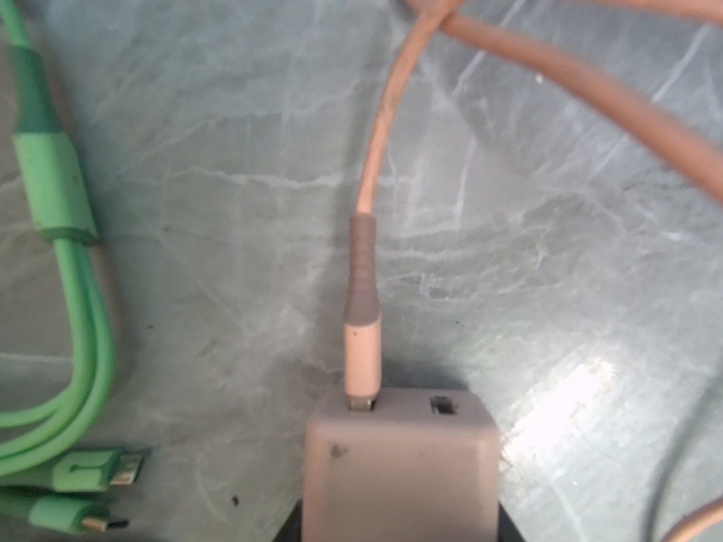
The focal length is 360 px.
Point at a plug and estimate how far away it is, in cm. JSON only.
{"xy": [400, 499], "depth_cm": 7.1}
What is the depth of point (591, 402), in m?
0.094
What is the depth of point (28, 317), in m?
0.095
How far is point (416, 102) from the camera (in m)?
0.087
